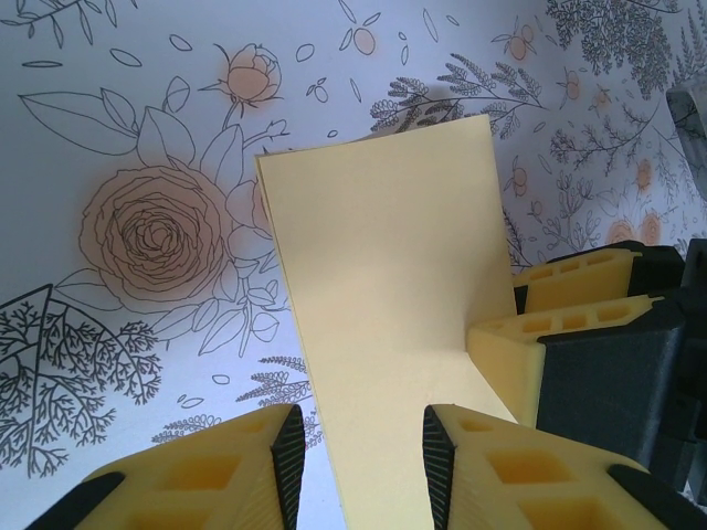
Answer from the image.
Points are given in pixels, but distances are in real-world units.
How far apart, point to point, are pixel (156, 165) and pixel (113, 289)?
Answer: I get 36 millimeters.
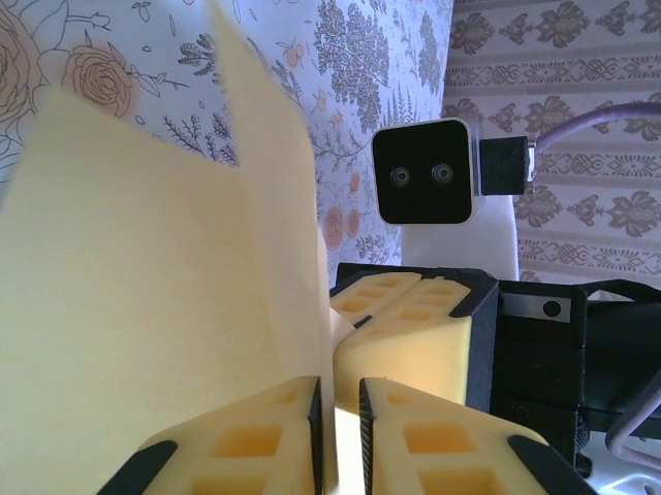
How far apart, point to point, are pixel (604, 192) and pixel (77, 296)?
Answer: I get 678 millimeters.
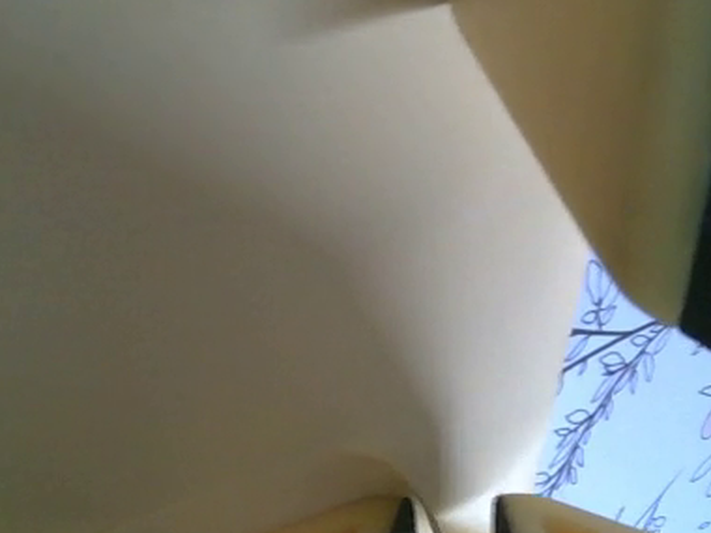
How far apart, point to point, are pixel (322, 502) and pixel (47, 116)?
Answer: I get 52 millimeters.
